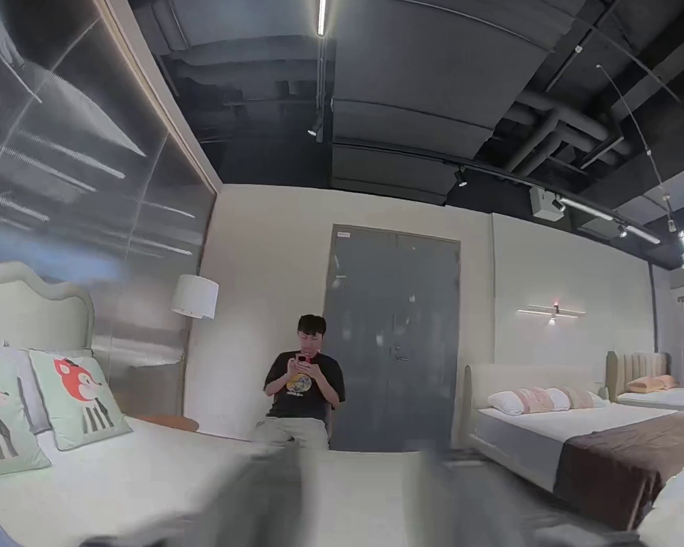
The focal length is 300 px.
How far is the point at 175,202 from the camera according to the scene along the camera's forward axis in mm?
2419

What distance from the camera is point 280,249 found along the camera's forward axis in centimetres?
312.8

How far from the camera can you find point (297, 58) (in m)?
2.343

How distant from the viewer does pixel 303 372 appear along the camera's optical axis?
1747 mm

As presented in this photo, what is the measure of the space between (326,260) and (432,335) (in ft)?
4.449

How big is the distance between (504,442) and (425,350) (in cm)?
124.9

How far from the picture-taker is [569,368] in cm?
272.1

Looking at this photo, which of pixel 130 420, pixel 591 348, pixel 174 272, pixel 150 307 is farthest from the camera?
pixel 591 348

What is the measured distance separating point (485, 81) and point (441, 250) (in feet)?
6.289

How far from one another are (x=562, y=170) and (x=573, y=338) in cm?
248.7

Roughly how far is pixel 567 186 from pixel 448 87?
3.057 meters

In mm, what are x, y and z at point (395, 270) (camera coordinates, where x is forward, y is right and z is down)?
(3130, 563, -41)

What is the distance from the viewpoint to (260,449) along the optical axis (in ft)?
3.630

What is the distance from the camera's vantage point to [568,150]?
3.154m

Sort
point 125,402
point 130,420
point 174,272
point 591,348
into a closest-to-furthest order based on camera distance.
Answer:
point 130,420 < point 125,402 < point 174,272 < point 591,348

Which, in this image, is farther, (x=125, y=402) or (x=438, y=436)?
(x=438, y=436)

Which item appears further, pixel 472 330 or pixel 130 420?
pixel 472 330

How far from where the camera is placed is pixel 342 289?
3.048 metres

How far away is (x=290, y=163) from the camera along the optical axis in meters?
3.467

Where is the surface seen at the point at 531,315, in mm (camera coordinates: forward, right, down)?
(3030, 2246, 437)

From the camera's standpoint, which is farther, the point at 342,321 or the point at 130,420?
the point at 342,321

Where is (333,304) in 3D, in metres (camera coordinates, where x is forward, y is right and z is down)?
(3.003, -0.091, 0.307)

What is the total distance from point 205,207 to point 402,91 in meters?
2.316
